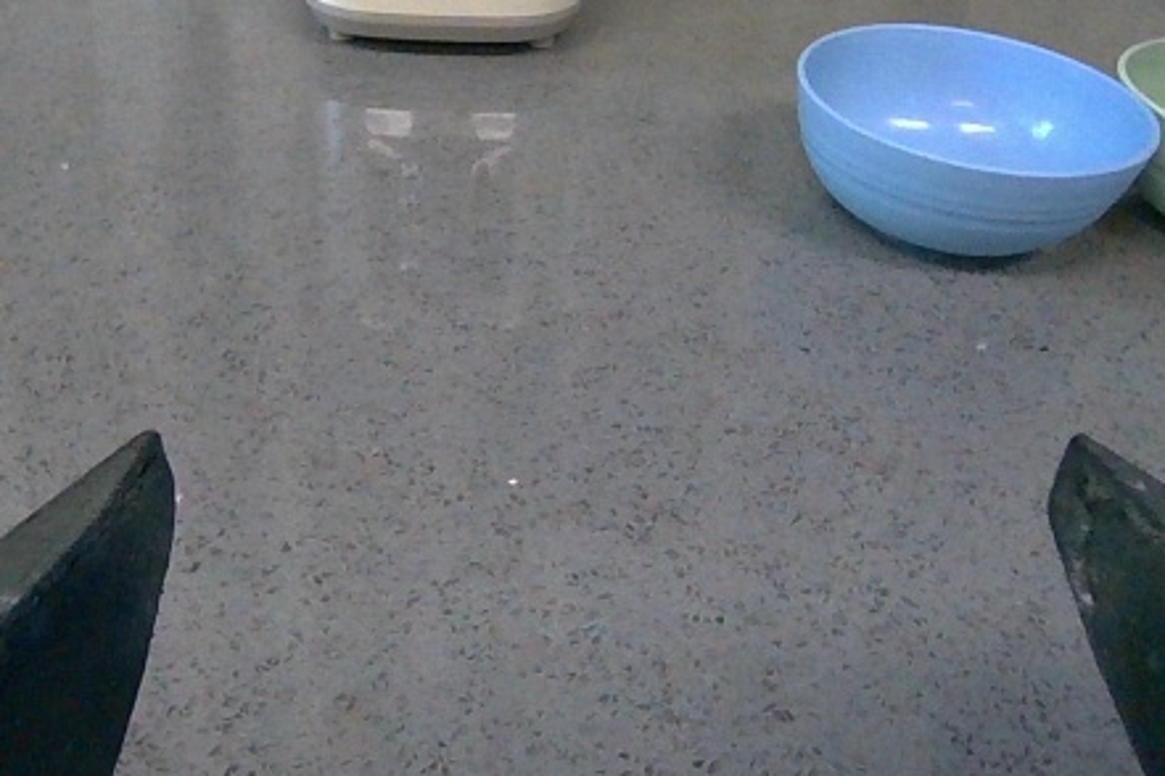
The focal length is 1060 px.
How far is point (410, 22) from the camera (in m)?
0.538
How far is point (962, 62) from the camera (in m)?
0.455
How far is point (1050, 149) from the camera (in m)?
0.430
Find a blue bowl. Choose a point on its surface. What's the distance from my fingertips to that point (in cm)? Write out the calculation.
Where the fingertips would meet: pixel (596, 472), depth ≈ 10.2 cm
Blue bowl: pixel (976, 143), depth ≈ 45.1 cm
Ahead = object depth - fingertip depth = 45.1 - 10.2 = 34.9 cm
Right of the fingertips ≈ 19.4 cm
Down from the fingertips ≈ -6.7 cm
Distance = √(ahead² + right² + down²) = √(34.9² + 19.4² + (-6.7)²) = 40.5 cm
